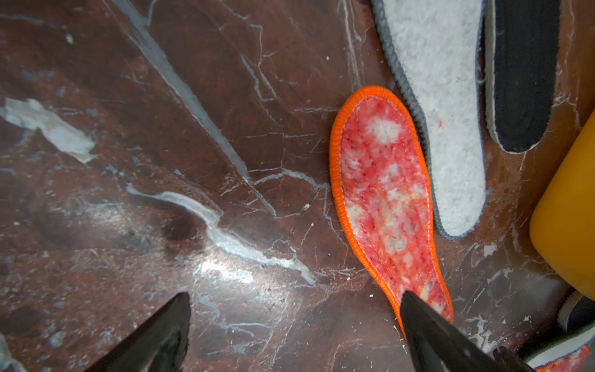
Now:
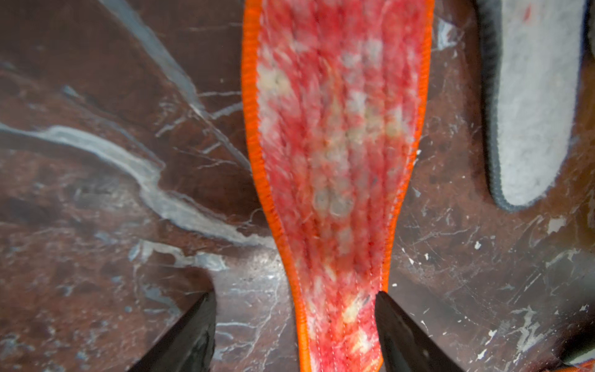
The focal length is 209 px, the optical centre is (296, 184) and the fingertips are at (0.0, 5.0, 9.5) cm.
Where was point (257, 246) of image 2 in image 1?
[275, 265]
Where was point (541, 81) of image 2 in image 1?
[457, 157]
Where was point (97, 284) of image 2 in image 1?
[169, 291]
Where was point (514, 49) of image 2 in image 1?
[437, 140]
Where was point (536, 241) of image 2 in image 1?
[476, 262]
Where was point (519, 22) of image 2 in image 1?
[438, 126]
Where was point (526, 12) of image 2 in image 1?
[441, 121]
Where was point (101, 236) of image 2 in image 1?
[178, 258]
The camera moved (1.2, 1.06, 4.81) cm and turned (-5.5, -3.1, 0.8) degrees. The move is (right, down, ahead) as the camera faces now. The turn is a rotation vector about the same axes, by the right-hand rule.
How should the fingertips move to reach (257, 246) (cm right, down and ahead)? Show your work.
In image 1: (275, 265)
Lens distortion: small
With the camera's turn undone = (275, 265) rotated by (5.5, 3.1, -0.8) degrees = (288, 243)
Disparity in x = 288 - 257 = 31 px
Pixels from centre = 288 - 296 = -8 px
Depth = (focal length * move right - pixels from centre * move ahead) / disparity = (209 * 1.2 - (-8) * 4.81) / 31 = (250.8 - (-38.48)) / 31 = 289.28 / 31 = 9.3 cm
Right of the camera ~ -1.7 cm
Down from the camera ~ 2.6 cm
Offset = (right, down, depth) - fingertips = (-1.7, 2.6, 9.3) - (0.0, 5.0, 9.5) = (-1.7, -2.4, -0.2) cm
Between the fingers? no
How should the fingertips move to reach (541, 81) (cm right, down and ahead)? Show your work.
In image 1: (457, 157)
Lens distortion: small
With the camera's turn undone = (457, 157) rotated by (5.5, 3.1, -0.8) degrees = (478, 132)
Disparity in x = 478 - 541 = -63 px
Pixels from centre = 478 - 296 = 182 px
Depth = (focal length * move right - pixels from centre * move ahead) / disparity = (209 * 1.2 - 182 * 4.81) / (-63) = (250.8 - 875.42) / (-63) = -624.62 / (-63) = 9.9 cm
Right of the camera ~ 11.7 cm
Down from the camera ~ -4.6 cm
Offset = (right, down, depth) - fingertips = (11.7, -4.6, 9.9) - (0.0, 5.0, 9.5) = (11.7, -9.6, 0.4) cm
Between the fingers? no
